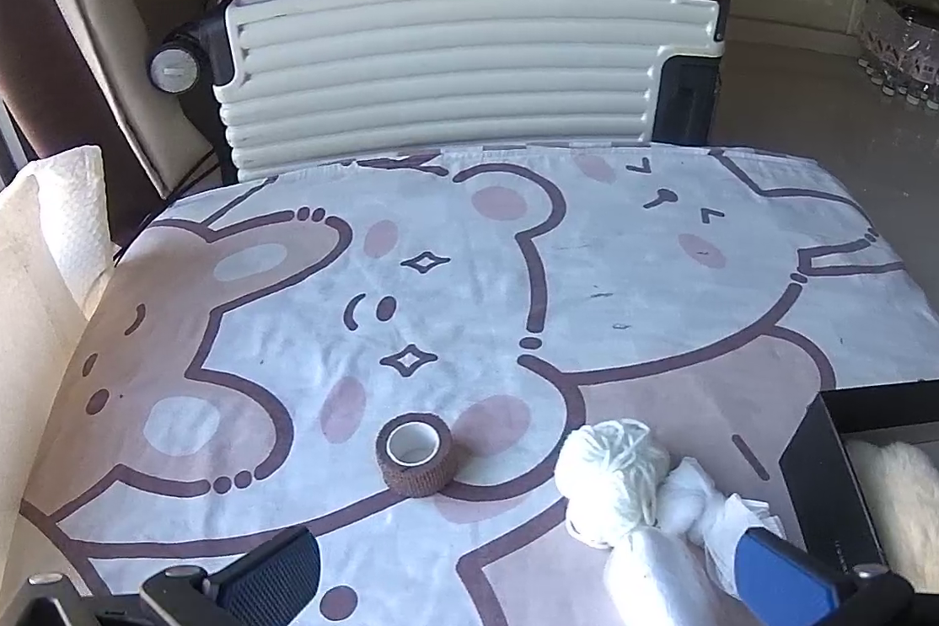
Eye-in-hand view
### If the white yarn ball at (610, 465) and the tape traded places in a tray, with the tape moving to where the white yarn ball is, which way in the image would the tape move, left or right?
Right

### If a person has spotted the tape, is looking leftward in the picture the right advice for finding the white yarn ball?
No

